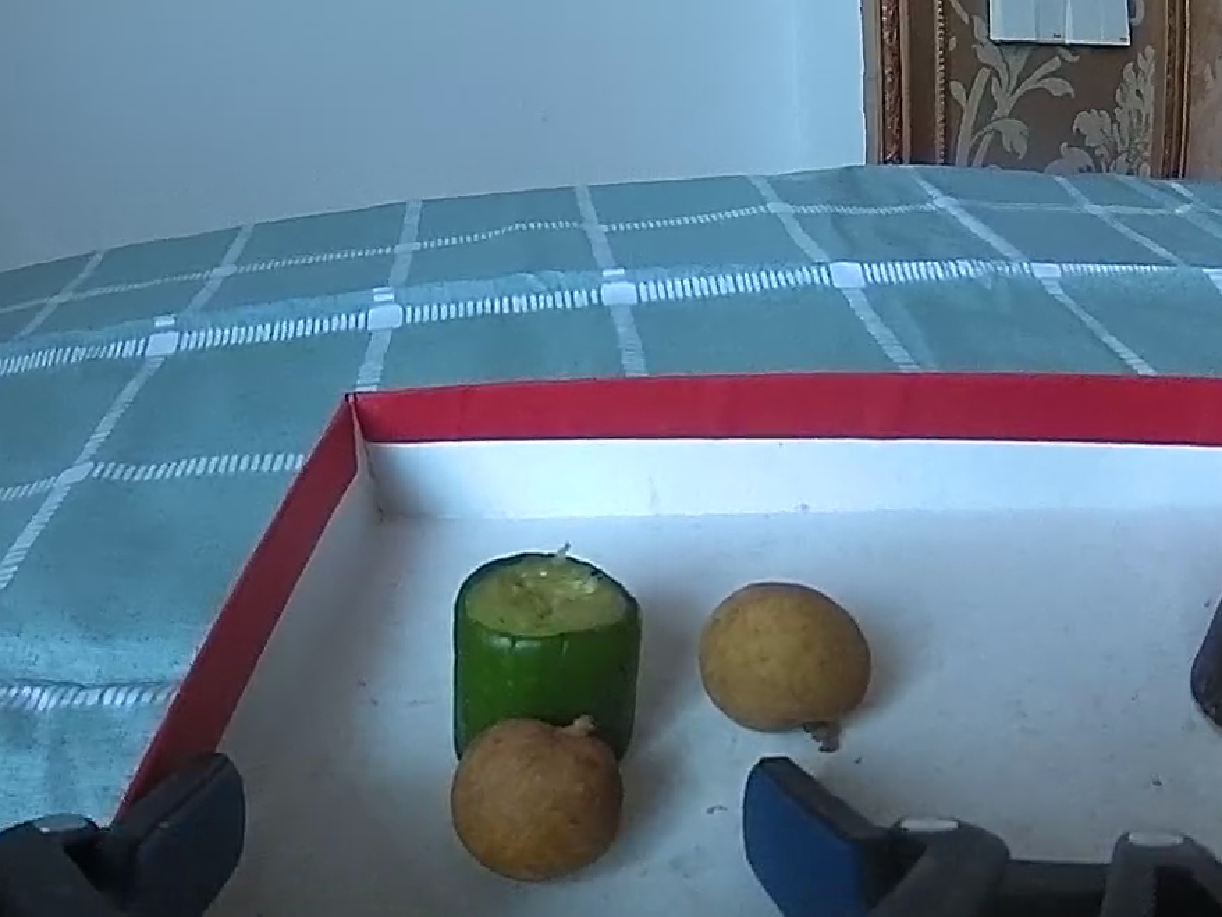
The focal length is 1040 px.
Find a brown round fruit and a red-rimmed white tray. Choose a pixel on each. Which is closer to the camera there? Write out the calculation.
Brown round fruit: pixel (536, 798), depth ≈ 15.2 cm
Red-rimmed white tray: pixel (1030, 540), depth ≈ 22.3 cm
Comparison: 15.2 < 22.3
Closer: brown round fruit
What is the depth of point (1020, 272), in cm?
38.0
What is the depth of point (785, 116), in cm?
78.0
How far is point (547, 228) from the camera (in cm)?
47.9
